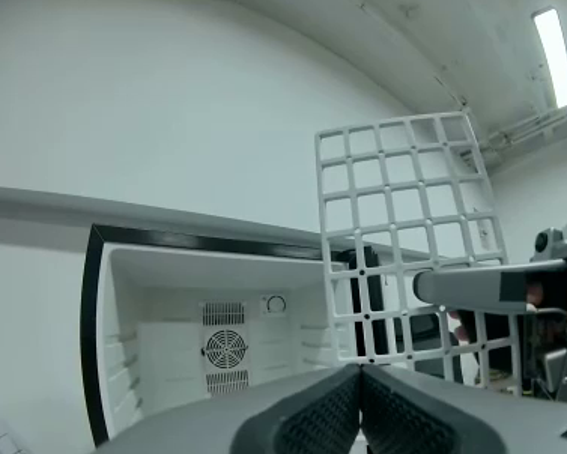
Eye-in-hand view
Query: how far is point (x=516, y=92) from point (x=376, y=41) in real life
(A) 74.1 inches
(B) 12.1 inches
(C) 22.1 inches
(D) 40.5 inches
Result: (A) 74.1 inches
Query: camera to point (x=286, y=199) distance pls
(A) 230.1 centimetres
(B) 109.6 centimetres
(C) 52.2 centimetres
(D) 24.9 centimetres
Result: (B) 109.6 centimetres
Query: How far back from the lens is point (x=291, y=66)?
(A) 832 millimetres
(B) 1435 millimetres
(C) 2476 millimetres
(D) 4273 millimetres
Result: (B) 1435 millimetres
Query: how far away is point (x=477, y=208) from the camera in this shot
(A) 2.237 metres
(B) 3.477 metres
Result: (A) 2.237 metres
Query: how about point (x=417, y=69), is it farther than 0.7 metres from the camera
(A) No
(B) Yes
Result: (B) Yes
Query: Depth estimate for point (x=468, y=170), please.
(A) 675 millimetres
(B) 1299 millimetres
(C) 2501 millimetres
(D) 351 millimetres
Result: (C) 2501 millimetres
